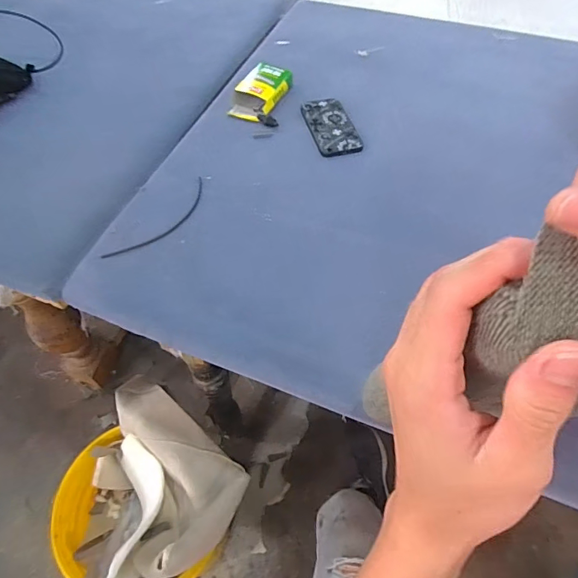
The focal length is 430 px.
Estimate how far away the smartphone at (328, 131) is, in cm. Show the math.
Edge pixels: (318, 100), (344, 155)
Physical size across the line of sight: about 11.5 cm
Apparent size = sqrt((344 - 318)^2 + (155 - 100)^2) = 61 px
Depth = focal length * physical size / apparent size = 430 * 11.5 / 61 = 81.1 cm
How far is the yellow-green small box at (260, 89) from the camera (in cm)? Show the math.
Edge pixels: (269, 64), (251, 122)
Physical size across the line of sight: about 12.1 cm
Apparent size = sqrt((269 - 251)^2 + (122 - 64)^2) = 61 px
Depth = focal length * physical size / apparent size = 430 * 12.1 / 61 = 85.3 cm
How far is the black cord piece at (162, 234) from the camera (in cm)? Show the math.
Edge pixels: (103, 259), (203, 178)
Physical size across the line of sight: about 21.2 cm
Apparent size = sqrt((203 - 103)^2 + (259 - 178)^2) = 129 px
Depth = focal length * physical size / apparent size = 430 * 21.2 / 129 = 70.7 cm
